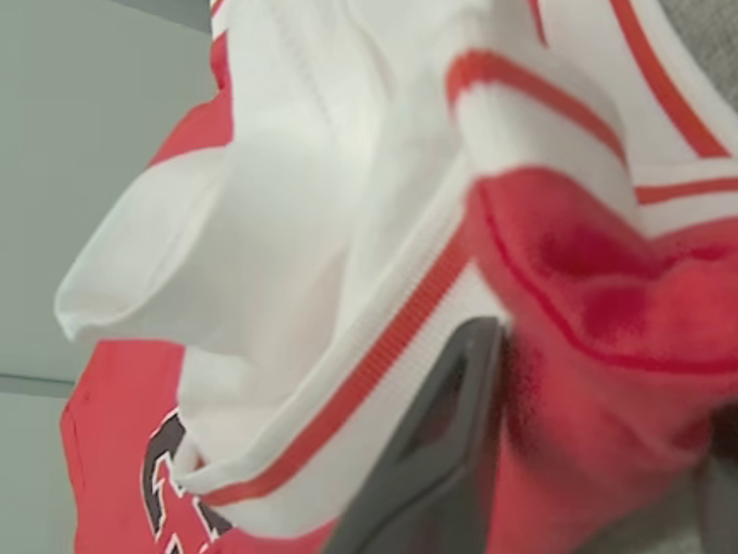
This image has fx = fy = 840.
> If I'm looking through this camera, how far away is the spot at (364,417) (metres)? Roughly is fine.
0.12
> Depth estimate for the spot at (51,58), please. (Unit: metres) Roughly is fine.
0.89
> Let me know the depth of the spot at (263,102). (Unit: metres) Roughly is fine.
0.15
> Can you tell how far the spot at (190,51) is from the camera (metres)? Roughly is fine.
0.87
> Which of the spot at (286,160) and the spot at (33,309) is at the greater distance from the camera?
spot at (33,309)
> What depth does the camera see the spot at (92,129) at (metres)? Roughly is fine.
0.98
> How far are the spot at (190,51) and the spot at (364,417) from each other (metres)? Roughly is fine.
0.80
